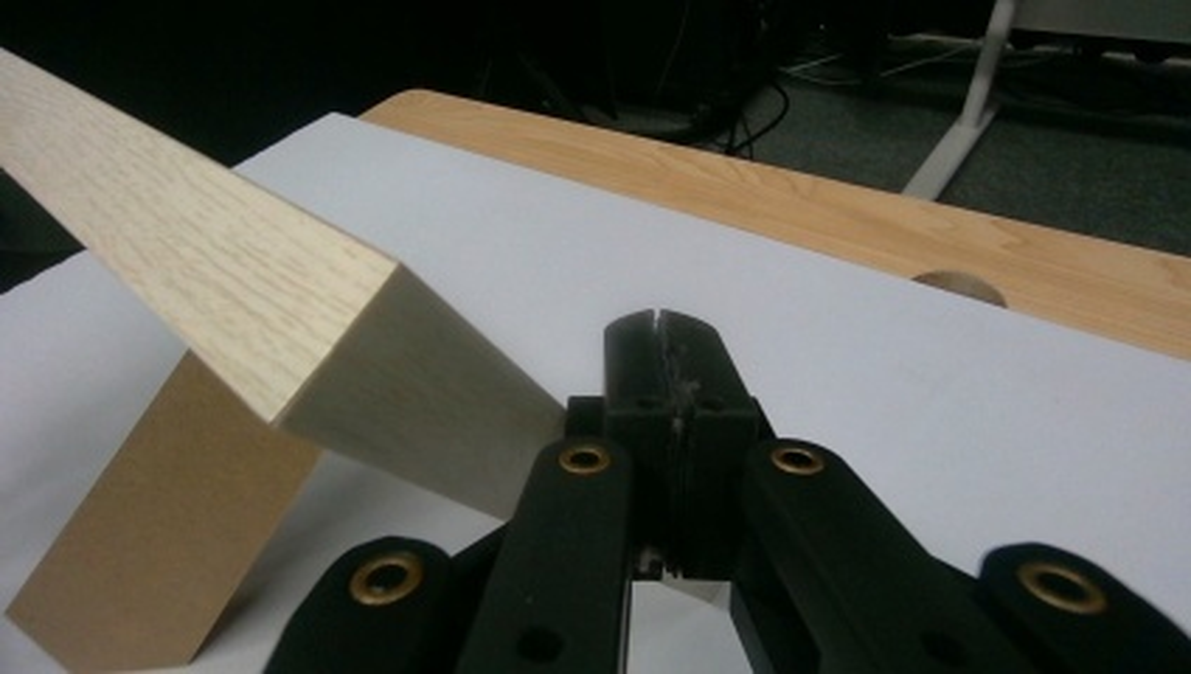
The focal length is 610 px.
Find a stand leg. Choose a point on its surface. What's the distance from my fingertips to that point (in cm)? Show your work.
Where the fingertips would meet: pixel (642, 372), depth ≈ 11.2 cm
Stand leg: pixel (155, 534), depth ≈ 18.6 cm
Forward = object depth − fingertip depth = 18.6 − 11.2 = 7.4 cm
Right of the fingertips ≈ -14.4 cm
Down from the fingertips ≈ 5.5 cm
Distance = √(forward² + right² + down²) = √(7.4² + (-14.4)² + 5.5²) = 17.1 cm
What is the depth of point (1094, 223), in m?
1.213
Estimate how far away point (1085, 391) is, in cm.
25.5
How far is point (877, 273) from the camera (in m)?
0.322
